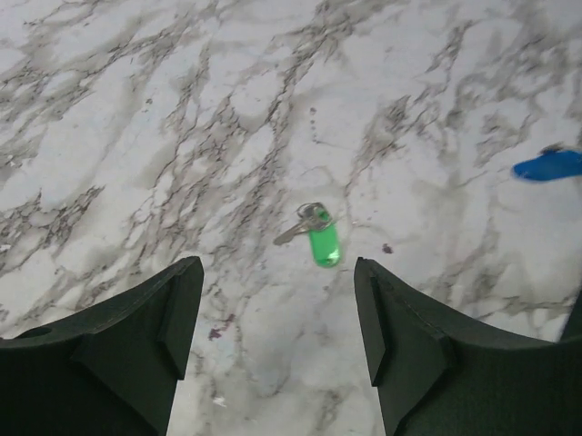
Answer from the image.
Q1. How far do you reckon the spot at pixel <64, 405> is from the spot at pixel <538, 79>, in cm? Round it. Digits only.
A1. 47

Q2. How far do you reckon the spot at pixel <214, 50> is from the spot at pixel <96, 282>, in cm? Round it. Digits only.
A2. 27

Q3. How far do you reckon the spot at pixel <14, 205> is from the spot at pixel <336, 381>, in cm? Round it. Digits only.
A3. 31

